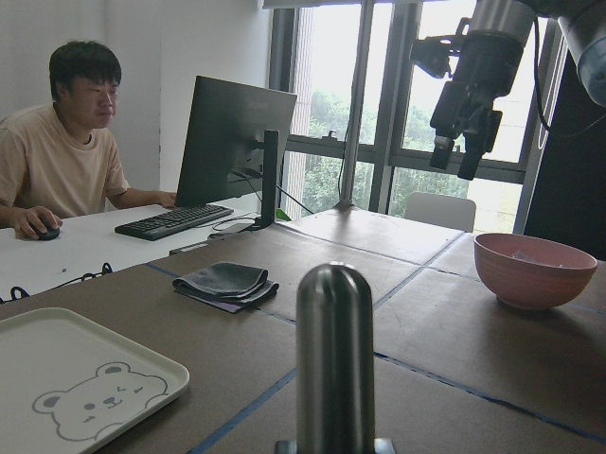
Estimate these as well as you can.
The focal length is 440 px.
Please tell me whether the point at (187,347) or the desk @ (104,244) is farther from the camera.
(a) the point at (187,347)
(b) the desk @ (104,244)
b
What's the distance from my viewpoint to the point at (55,210)?
(a) 95.5 cm
(b) 153.2 cm
b
Estimate the distance from the camera to the point at (107,327).
(a) 57.5 cm
(b) 19.3 cm
(c) 11.1 cm
(d) 33.3 cm
a
How far off is the point at (79,87) from whoever took this picture?
(a) 146.5 cm
(b) 691.9 cm
(c) 1503.6 cm
(d) 318.3 cm
a
